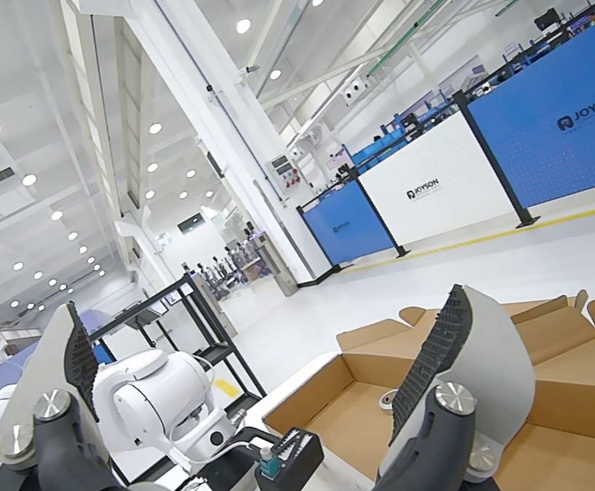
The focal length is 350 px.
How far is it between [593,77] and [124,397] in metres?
2.908

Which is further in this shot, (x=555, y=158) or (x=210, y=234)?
(x=210, y=234)

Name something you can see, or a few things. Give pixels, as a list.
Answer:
- ring (387, 403)

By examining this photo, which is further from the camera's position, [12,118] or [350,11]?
[350,11]

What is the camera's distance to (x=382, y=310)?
2.822 meters

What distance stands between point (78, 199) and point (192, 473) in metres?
6.612

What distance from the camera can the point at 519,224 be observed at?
287.1cm

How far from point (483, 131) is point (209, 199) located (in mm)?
4403

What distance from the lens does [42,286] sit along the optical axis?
5879 millimetres

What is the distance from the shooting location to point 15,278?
5.720 m

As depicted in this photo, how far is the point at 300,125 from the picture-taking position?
6.610 m

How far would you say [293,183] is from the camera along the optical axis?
168.57 inches

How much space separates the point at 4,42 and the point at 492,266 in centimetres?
486.8

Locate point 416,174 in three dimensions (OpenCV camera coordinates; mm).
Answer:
(1059, -654, 3373)

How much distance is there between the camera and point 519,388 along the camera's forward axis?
0.083 meters

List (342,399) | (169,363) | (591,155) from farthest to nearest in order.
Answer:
(591,155), (342,399), (169,363)

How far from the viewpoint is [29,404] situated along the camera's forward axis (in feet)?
0.243

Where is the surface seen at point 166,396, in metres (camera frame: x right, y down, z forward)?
(-0.149, 0.169, 0.376)
